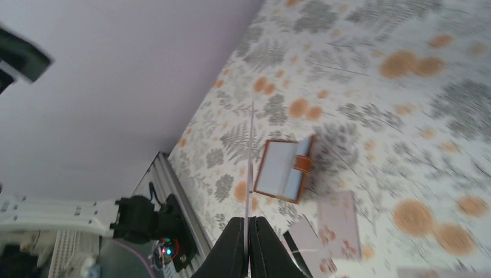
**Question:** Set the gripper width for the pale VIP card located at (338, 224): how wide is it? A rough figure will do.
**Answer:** 0.05 meters

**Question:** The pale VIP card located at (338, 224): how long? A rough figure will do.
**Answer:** 0.09 meters

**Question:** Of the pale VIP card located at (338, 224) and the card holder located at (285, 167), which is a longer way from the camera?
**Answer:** The card holder

